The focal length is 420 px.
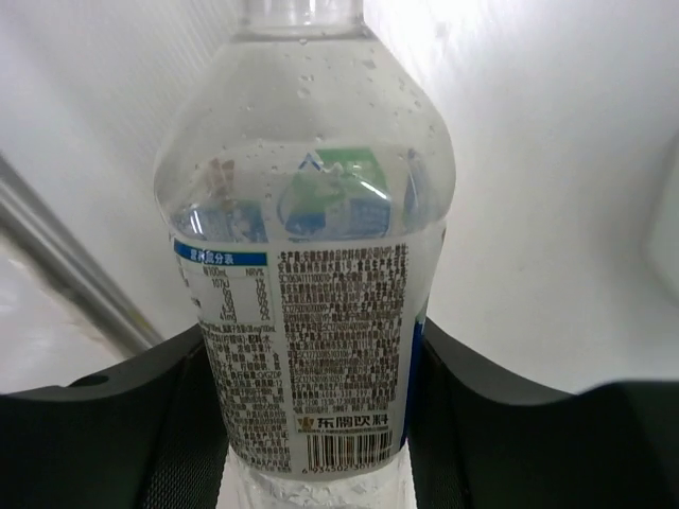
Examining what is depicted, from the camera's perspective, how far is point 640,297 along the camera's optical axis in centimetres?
23.8

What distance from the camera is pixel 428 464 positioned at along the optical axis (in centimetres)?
9.5

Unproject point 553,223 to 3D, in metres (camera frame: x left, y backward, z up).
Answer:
(-0.112, -0.216, 0.020)

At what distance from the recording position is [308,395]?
83 millimetres

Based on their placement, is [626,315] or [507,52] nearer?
[507,52]

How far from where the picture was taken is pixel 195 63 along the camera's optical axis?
0.181 metres

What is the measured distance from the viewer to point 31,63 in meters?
0.179

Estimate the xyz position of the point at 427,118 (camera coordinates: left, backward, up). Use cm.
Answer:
(-4.0, -19.2, 6.6)

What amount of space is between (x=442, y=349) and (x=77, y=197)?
19.5cm

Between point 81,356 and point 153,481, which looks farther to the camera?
point 81,356

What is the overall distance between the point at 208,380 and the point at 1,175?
182 mm

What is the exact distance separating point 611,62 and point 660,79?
0.025 metres

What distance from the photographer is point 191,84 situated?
184 mm

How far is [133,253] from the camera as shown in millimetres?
219

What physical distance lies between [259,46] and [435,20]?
7.6 centimetres

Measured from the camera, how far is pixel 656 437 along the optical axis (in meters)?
0.032

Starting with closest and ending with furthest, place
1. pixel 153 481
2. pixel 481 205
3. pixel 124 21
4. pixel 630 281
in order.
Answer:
pixel 153 481, pixel 124 21, pixel 481 205, pixel 630 281

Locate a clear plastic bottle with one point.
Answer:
(308, 276)
